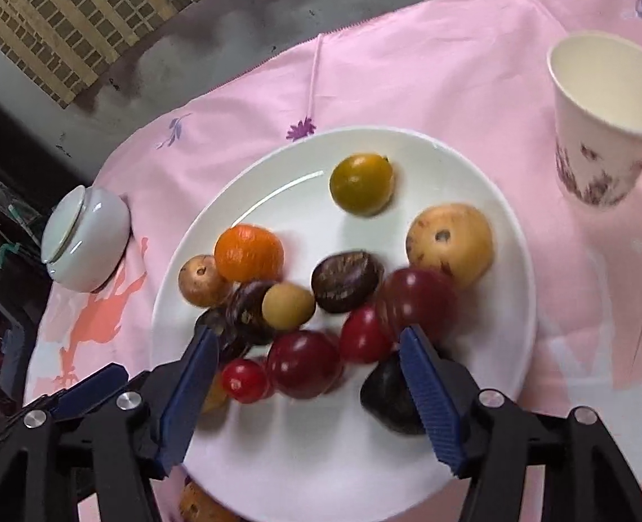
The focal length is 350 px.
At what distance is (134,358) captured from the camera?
0.925 feet

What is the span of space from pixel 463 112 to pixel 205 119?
31.1 cm

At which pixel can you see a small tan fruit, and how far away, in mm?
(288, 306), 189 mm

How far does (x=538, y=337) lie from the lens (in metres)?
0.151

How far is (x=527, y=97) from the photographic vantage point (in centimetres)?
20.0

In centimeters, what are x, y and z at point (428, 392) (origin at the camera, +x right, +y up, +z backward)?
(3.1, -3.7, -9.0)

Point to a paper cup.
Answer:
(608, 117)

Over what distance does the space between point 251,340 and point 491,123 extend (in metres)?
0.216

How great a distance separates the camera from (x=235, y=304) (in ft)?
0.642

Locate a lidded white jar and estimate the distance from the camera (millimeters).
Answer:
[84, 241], 325 millimeters

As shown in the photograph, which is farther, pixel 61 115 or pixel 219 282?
pixel 61 115

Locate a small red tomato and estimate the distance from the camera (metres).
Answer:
(245,379), 0.188 metres

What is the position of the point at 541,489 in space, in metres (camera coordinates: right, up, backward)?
(0.109, -0.114, -0.117)

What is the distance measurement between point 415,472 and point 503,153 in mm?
196

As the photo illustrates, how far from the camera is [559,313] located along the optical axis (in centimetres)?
14.9

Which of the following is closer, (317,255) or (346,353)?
(346,353)

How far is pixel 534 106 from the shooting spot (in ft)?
0.641

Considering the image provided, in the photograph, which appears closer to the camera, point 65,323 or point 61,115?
point 65,323

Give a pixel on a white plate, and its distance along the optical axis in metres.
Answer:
(315,455), 0.175 metres

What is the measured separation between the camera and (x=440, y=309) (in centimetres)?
13.8

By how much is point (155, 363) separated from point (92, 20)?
92.8 centimetres

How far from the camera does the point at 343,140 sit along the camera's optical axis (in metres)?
0.236
